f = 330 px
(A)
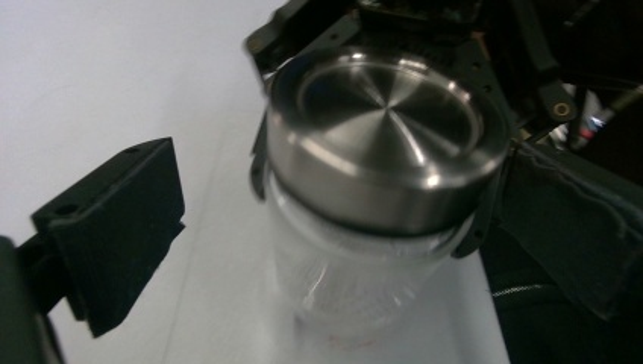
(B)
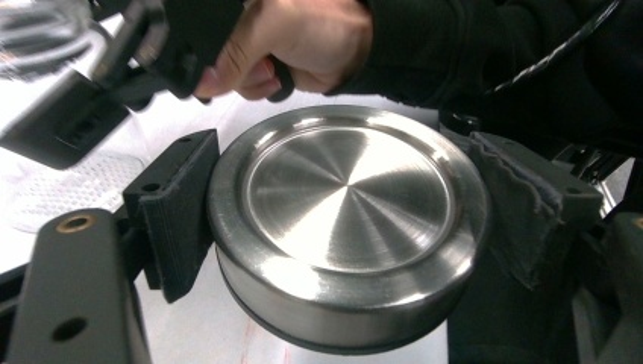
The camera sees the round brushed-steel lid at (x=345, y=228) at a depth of 82 mm.
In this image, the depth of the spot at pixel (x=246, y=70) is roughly 155 mm.
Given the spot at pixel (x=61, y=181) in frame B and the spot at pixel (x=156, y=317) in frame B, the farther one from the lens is the spot at pixel (x=61, y=181) in frame B.
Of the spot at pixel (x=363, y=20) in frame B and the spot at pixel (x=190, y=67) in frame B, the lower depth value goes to the spot at pixel (x=190, y=67) in frame B.
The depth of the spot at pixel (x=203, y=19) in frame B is 118 mm.
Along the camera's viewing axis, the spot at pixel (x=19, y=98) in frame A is 287 mm out.
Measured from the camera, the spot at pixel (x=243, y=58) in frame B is 149 mm away.
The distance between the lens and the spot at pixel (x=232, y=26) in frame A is 381 mm.
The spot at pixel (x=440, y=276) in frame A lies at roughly 224 mm from the camera.
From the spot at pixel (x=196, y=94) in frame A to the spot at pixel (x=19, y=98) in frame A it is 150 mm.
